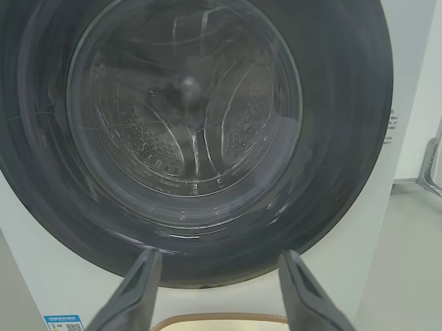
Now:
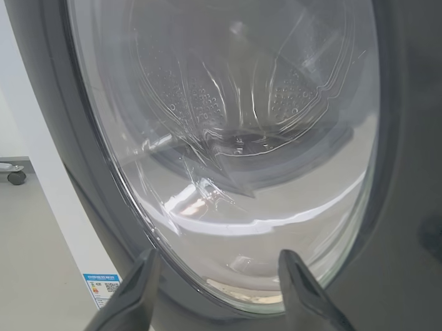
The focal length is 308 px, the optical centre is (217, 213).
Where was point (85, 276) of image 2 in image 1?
[46, 319]
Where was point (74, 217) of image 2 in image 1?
[34, 259]
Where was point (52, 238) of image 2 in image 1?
[14, 282]
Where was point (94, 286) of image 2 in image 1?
[55, 328]
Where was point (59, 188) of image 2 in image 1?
[20, 232]
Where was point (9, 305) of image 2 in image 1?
out of view
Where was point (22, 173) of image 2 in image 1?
out of view
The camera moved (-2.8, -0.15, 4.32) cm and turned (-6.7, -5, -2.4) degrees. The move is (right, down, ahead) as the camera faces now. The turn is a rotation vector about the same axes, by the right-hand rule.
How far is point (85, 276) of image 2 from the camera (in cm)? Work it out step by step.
In image 1: (46, 319)
Lens distortion: small
With the camera's turn undone = (46, 319) rotated by (6.7, 5, 2.4) degrees = (81, 270)
Parallax in y = 270 - 276 = -6 px, too small to triangulate
Depth by eye ≈ 55.1 cm
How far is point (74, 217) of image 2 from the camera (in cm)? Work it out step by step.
In image 1: (34, 259)
Lens distortion: small
With the camera's turn undone = (34, 259) rotated by (6.7, 5, 2.4) degrees = (69, 215)
Parallax in x = 69 - 74 = -5 px, too small to triangulate
Depth by eye ≈ 46.5 cm
